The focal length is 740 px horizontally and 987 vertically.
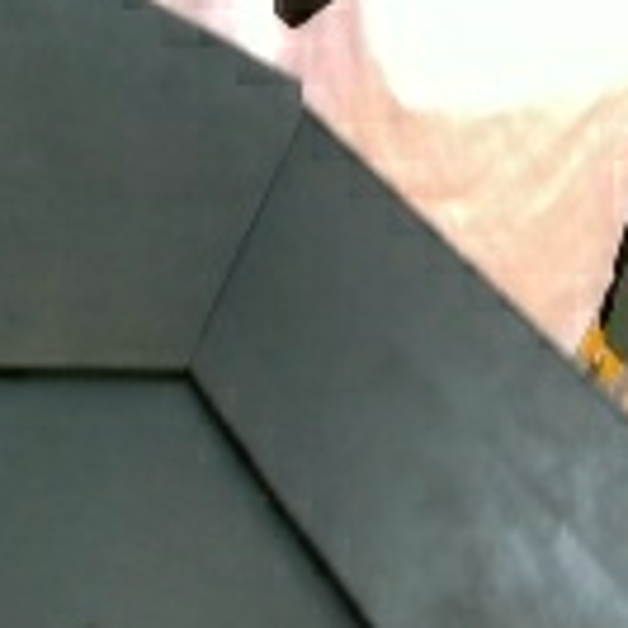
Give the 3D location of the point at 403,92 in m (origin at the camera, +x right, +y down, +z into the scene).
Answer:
(0.087, -0.160, 0.702)

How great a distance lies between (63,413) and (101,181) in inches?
4.65

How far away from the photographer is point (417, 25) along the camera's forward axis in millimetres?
700

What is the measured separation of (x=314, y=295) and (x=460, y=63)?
0.236m

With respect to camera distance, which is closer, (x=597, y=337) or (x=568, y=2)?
(x=597, y=337)

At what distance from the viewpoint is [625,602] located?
1.394ft

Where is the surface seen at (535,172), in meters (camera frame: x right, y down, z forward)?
(0.192, -0.092, 0.620)

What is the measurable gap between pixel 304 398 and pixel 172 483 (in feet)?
0.343

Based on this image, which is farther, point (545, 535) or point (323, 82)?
point (323, 82)

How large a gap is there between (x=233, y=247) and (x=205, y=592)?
0.776 ft

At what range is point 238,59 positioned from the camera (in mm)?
614

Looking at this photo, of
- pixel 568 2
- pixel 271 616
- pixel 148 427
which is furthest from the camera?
pixel 568 2

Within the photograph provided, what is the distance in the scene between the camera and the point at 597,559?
1.443 feet

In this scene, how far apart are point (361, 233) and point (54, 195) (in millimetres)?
227

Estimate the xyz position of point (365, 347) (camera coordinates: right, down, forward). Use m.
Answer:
(0.039, 0.018, 0.537)

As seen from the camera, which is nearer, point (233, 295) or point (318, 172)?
point (233, 295)

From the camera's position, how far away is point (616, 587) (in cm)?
43.0

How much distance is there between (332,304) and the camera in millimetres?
559

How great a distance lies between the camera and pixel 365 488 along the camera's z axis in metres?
0.484

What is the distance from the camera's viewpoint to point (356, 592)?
452 mm

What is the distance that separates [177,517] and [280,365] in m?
0.127

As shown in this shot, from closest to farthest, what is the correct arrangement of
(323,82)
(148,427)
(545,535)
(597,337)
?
(545,535) → (148,427) → (597,337) → (323,82)

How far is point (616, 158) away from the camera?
579mm
